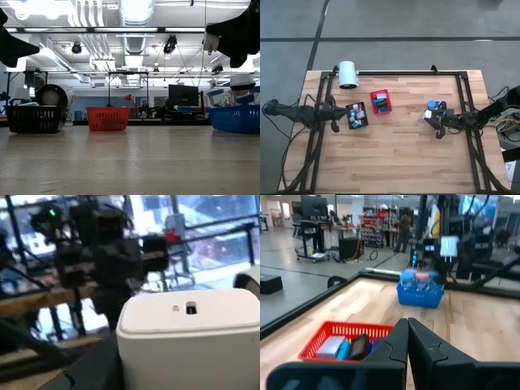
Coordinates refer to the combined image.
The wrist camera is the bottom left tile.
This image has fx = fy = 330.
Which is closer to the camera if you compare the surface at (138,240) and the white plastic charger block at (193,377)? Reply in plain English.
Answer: In the comparison between the surface at (138,240) and the white plastic charger block at (193,377), the closer to the camera is the white plastic charger block at (193,377).
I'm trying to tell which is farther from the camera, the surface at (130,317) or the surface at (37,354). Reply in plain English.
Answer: Of the surface at (130,317) and the surface at (37,354), the one farther from the camera is the surface at (37,354).
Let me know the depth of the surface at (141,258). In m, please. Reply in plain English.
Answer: Along the camera's viewing axis, the surface at (141,258) is 0.542 m out.
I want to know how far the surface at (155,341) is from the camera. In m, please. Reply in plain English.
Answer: The camera depth at the surface at (155,341) is 0.081 m.
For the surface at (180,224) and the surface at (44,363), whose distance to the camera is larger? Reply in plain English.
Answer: Of the surface at (180,224) and the surface at (44,363), the more remote from the camera is the surface at (180,224).
